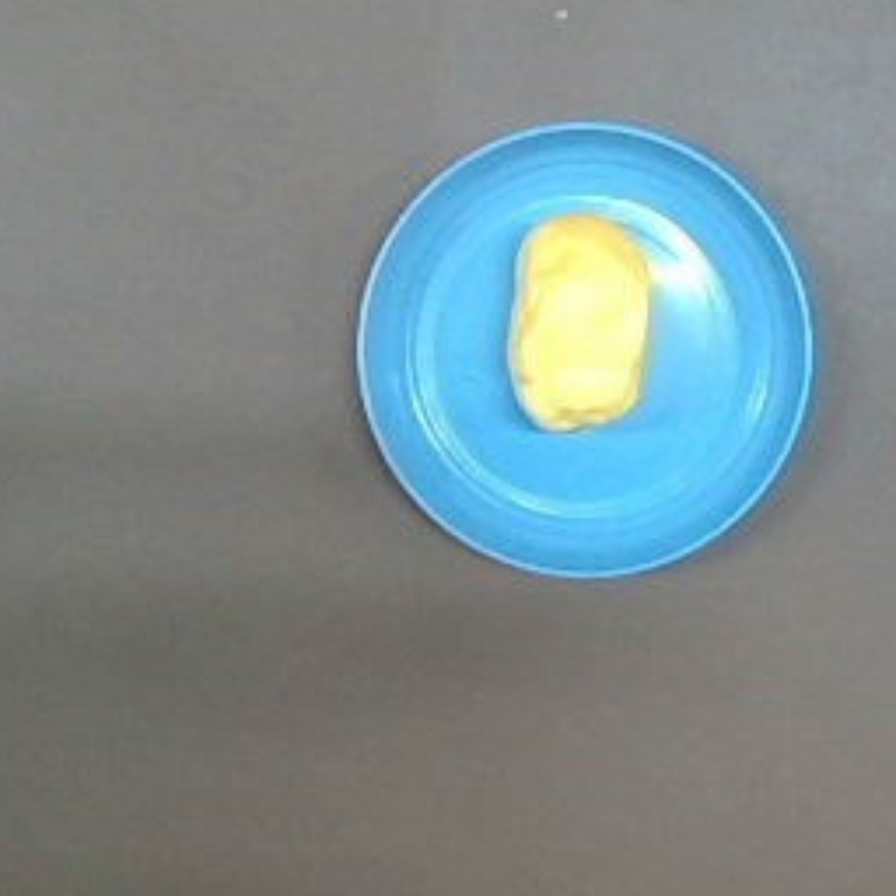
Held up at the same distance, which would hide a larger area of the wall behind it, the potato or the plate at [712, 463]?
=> the plate
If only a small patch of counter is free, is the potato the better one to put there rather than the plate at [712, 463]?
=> yes
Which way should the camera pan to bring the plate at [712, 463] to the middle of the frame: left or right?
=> right
